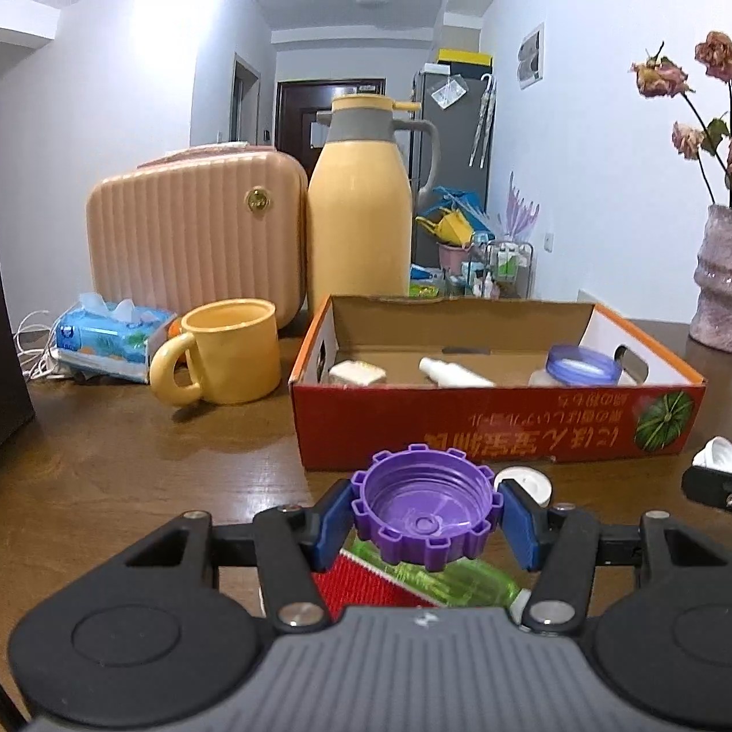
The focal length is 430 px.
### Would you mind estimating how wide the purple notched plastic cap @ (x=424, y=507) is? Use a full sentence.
The breadth of the purple notched plastic cap @ (x=424, y=507) is about 0.048 meters.

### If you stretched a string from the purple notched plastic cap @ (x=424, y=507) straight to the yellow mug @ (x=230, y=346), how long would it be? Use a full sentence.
The actual distance between the purple notched plastic cap @ (x=424, y=507) and the yellow mug @ (x=230, y=346) is close to 0.277 meters.

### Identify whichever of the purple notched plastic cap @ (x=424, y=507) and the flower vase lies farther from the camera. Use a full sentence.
Between the purple notched plastic cap @ (x=424, y=507) and the flower vase, the more distant from the lens is the flower vase.

